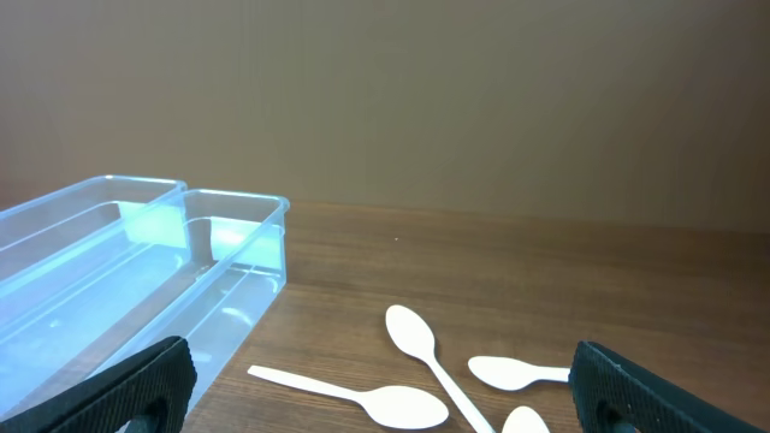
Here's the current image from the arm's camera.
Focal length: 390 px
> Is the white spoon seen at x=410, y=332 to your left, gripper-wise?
no
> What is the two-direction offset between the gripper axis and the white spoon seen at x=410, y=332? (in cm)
right by 2.6 centimeters, down by 18.1 centimeters
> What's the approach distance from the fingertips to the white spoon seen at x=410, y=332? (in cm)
21.6 centimeters
